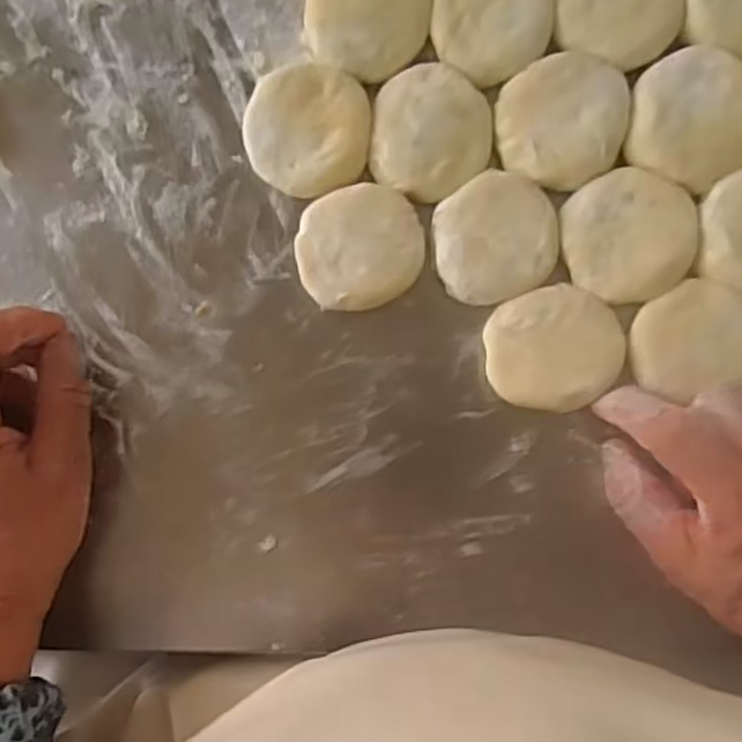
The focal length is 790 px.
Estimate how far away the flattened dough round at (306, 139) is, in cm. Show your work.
Endpoints: (306, 60), (306, 201)
Physical span ≈ 6.6 cm
Apparent span = 201 - 60 = 141 px
Distance = focal length * physical span / apparent span = 790 * 6.6 / 141 = 37.0 cm
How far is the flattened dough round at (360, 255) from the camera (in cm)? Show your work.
Endpoints: (293, 246), (426, 246)
Physical span ≈ 6.3 cm
Apparent span = 426 - 293 = 133 px
Distance = focal length * physical span / apparent span = 790 * 6.3 / 133 = 37.4 cm
